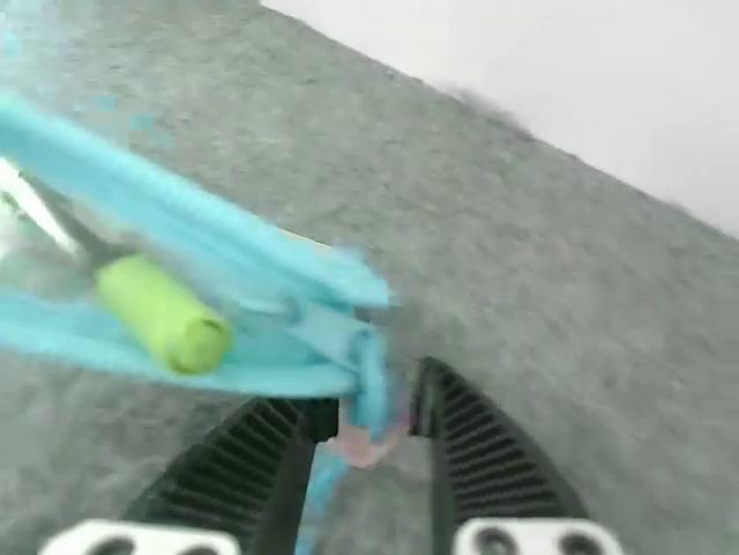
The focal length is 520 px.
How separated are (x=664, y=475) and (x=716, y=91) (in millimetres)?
236

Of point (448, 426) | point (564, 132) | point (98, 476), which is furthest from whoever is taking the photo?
point (564, 132)

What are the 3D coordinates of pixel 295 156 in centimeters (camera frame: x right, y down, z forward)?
(-4.4, -7.3, 33.3)

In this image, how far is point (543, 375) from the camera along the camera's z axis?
0.880ft

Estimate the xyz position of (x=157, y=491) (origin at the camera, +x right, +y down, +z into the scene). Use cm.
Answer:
(-3.2, 3.4, 8.2)

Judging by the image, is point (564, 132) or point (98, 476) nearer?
point (98, 476)

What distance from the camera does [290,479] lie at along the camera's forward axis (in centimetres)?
9.7

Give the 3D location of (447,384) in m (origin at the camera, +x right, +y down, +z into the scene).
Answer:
(0.019, 0.025, 0.119)

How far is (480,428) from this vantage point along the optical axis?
10.2 centimetres

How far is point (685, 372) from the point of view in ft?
0.908

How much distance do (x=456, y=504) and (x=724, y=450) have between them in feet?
0.798

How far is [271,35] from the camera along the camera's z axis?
39.8 centimetres

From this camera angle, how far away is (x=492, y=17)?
1.197ft

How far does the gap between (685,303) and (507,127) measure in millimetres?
157

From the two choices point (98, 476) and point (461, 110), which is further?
point (461, 110)

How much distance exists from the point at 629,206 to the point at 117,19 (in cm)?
38.7

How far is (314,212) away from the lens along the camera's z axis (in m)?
0.309

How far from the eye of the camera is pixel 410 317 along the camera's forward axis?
0.278 metres

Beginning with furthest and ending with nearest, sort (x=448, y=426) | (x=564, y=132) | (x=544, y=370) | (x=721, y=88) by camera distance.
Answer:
(x=564, y=132) → (x=721, y=88) → (x=544, y=370) → (x=448, y=426)

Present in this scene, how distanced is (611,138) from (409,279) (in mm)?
192

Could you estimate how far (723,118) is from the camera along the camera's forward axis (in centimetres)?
33.3

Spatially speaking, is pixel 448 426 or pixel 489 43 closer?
pixel 448 426

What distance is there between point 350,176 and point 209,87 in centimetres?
12.5
